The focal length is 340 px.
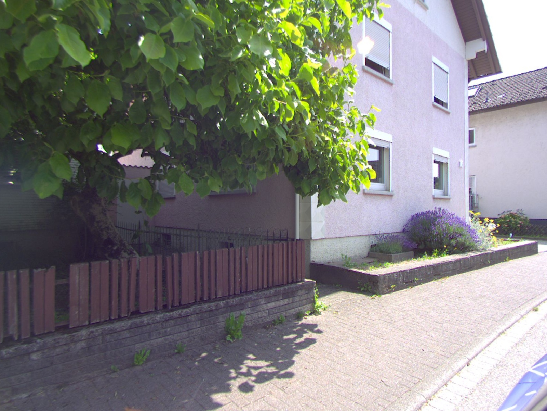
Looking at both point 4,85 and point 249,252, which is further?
point 249,252

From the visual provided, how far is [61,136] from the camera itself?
108 inches

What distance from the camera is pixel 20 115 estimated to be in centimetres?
234

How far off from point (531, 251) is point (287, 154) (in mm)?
9946

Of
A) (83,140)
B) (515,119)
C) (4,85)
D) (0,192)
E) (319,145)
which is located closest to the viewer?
(4,85)

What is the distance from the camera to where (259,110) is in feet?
9.24

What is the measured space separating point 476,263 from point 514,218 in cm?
1090

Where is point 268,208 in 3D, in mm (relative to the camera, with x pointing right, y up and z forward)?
(-99, -61, 7140)

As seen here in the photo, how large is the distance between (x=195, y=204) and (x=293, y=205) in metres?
3.71

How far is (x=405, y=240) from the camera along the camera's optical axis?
774 cm

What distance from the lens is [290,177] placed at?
4.41m

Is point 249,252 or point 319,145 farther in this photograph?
point 249,252

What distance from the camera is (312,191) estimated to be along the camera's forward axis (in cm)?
432

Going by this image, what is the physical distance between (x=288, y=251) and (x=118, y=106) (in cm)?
475

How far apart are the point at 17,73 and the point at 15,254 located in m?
6.32

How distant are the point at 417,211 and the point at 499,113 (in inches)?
552

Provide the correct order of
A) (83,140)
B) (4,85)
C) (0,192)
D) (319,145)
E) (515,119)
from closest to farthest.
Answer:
(4,85) < (83,140) < (319,145) < (0,192) < (515,119)

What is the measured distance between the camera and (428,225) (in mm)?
8247

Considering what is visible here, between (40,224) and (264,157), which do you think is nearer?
(264,157)

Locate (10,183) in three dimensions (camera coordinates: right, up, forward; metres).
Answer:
(-5.86, 0.48, 7.45)

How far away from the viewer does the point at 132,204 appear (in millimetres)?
3111

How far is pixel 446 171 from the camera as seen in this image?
35.8 ft

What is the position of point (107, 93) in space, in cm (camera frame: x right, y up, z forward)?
(-112, 73, 227)
